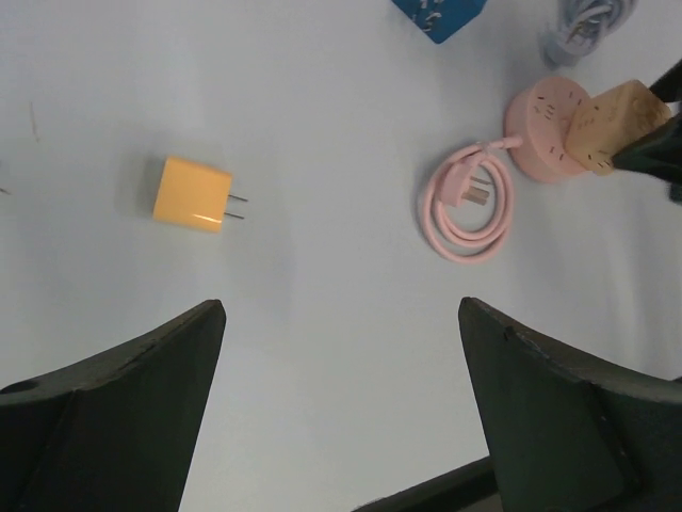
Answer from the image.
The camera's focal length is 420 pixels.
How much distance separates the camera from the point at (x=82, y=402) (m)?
It's about 0.070 meters away.
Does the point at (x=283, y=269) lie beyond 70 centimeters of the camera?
No
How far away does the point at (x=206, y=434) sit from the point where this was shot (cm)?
29.0 centimeters, roughly.
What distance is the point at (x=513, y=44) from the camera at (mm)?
410 millimeters from the camera.
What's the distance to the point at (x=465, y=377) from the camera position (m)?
It's 0.383 meters away.
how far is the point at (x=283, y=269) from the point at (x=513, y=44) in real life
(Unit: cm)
About 32.2 centimeters apart.
